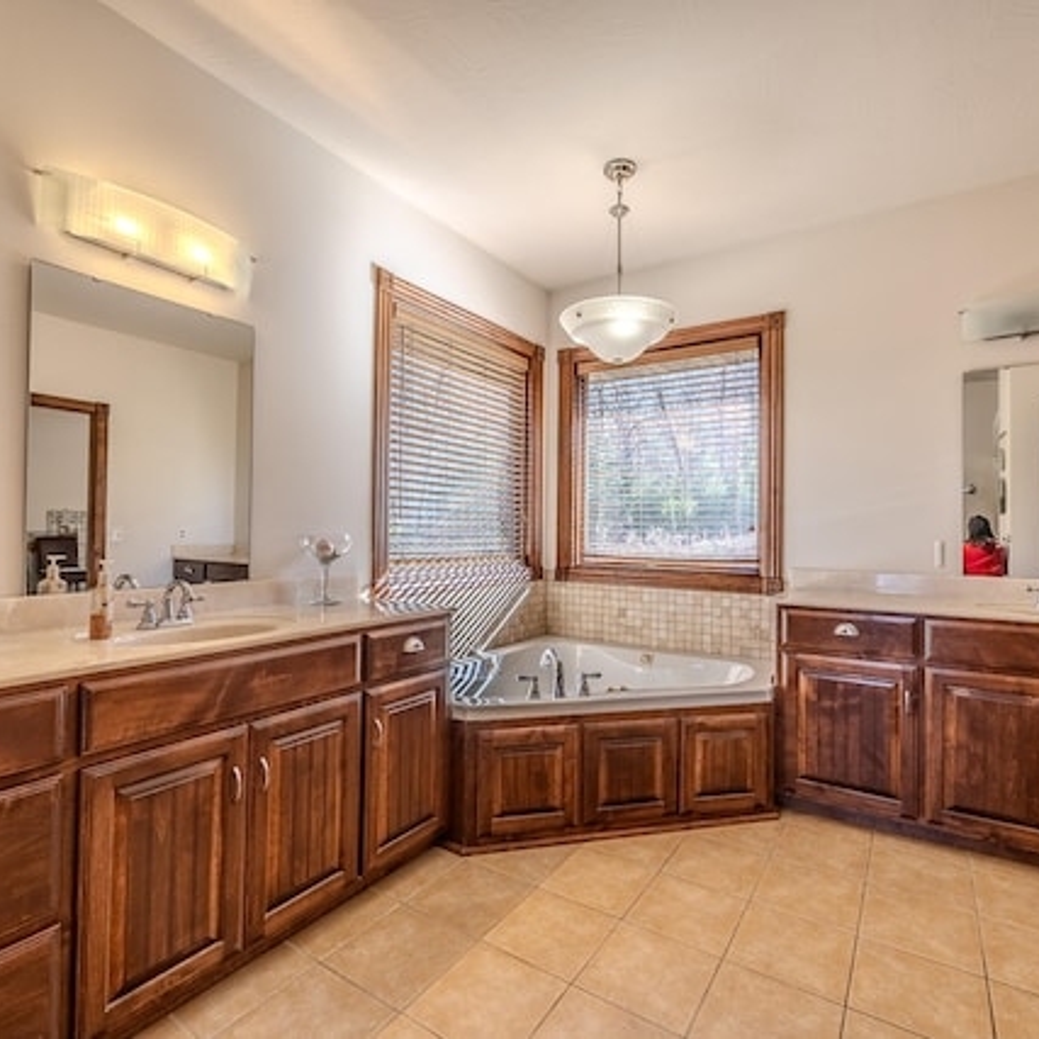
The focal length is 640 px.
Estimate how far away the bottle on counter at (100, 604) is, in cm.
173.9
